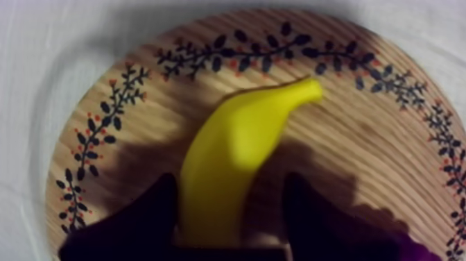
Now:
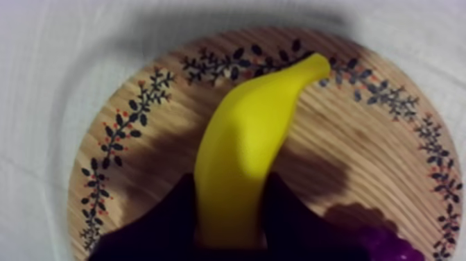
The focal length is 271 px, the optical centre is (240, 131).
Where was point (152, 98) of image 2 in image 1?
[125, 99]
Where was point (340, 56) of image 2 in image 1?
[337, 39]
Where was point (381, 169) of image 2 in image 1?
[388, 165]
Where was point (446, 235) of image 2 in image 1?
[459, 231]
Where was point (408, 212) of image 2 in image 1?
[419, 210]
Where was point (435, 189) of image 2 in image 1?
[447, 184]
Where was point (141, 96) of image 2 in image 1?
[114, 97]
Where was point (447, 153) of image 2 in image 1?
[459, 143]
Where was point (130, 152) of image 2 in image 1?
[105, 160]
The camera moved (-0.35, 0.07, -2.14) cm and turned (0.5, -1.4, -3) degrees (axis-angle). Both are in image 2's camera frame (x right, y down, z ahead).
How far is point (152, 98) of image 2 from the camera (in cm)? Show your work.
Same point in image 1: (125, 99)
Lens distortion: too large to triangulate
Depth by eye ≈ 15.7 cm
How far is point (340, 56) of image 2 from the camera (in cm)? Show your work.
Same point in image 1: (337, 39)
Lens distortion: too large to triangulate
Depth by eye ≈ 14.6 cm
